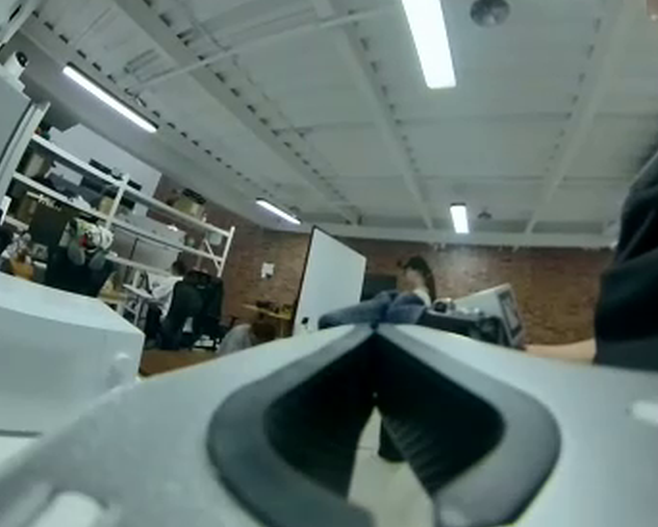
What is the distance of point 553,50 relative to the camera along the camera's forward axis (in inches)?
47.74

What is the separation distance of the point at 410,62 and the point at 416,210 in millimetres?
2800

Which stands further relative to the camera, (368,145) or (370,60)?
(368,145)

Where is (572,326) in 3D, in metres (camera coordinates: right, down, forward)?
(3.458, 1.105, 3.517)

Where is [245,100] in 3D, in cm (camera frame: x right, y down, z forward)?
(-85.8, -154.9, 250.4)

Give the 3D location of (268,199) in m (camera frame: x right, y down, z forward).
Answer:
(-0.955, -0.977, 4.425)

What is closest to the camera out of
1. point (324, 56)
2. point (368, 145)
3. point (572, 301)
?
point (324, 56)

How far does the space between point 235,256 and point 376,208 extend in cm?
241.5

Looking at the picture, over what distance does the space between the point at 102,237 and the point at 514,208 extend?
4733 millimetres

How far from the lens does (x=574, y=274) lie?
11.791 ft

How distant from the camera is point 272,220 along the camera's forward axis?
4.670 m

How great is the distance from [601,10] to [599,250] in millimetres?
3960

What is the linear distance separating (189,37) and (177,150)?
6.872 feet

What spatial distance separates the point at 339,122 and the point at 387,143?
541 mm

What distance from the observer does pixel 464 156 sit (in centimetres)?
273.3

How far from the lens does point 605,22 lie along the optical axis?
83.5 centimetres

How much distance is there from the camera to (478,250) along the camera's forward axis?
4.179 m

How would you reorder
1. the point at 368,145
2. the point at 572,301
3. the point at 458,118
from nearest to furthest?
the point at 458,118, the point at 368,145, the point at 572,301

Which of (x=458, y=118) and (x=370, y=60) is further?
(x=458, y=118)

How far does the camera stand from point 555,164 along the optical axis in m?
2.296

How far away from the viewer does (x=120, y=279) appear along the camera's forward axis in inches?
119.68

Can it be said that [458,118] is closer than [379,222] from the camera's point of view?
Yes

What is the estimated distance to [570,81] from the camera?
1.399 m
